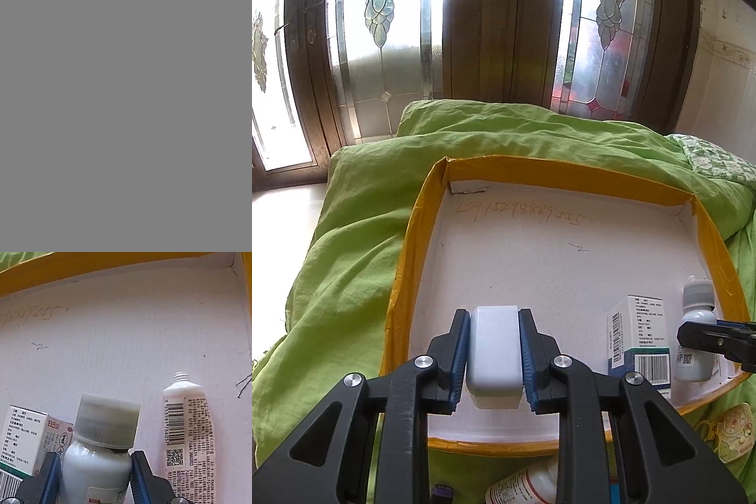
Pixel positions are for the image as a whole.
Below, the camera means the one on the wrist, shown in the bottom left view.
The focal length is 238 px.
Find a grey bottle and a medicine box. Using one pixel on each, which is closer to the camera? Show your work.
Grey bottle: pixel (96, 486), depth ~ 9.7 cm
Medicine box: pixel (24, 447), depth ~ 13.7 cm
Depths: 9.7 < 13.7
Closer: grey bottle
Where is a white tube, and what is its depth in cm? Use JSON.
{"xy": [191, 447], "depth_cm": 11.9}
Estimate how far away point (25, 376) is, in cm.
19.9
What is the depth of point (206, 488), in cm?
11.2
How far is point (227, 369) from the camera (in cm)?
13.2
